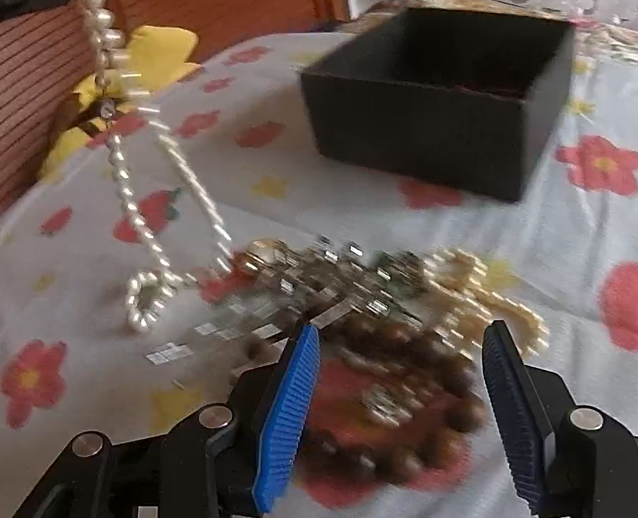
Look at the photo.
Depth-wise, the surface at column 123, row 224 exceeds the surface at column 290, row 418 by 17.9 cm.
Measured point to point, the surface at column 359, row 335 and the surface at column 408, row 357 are 2.0 cm apart.
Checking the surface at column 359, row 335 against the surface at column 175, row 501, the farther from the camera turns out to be the surface at column 359, row 335.
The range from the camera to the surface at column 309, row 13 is 122.4 cm.
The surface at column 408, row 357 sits 14.9 cm from the camera.
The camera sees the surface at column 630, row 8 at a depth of 133.6 cm.
